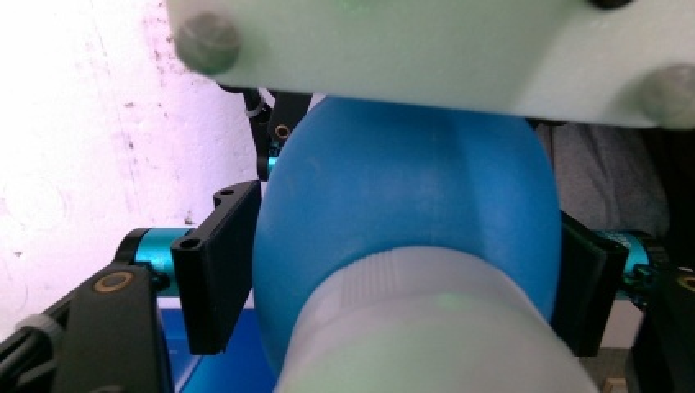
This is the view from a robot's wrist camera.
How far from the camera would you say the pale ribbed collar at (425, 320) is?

approximately 45 mm

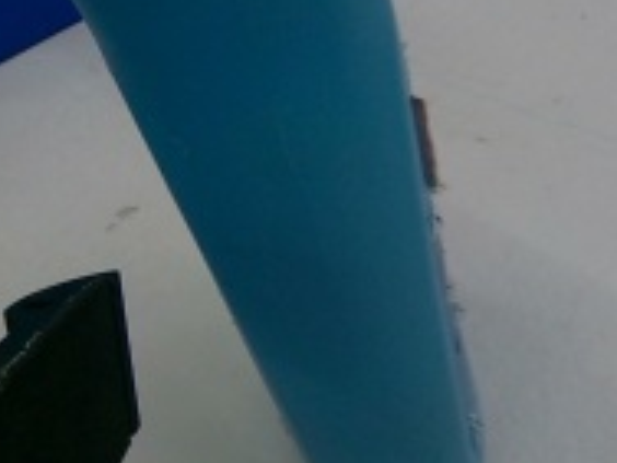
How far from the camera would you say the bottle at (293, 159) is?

approximately 99 mm

